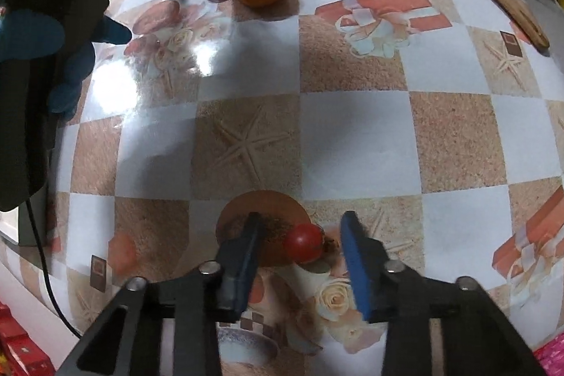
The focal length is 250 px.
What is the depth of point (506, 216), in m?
0.116
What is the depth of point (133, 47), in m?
0.170
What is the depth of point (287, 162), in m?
0.137
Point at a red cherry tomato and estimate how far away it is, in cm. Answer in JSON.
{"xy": [303, 243], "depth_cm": 11.0}
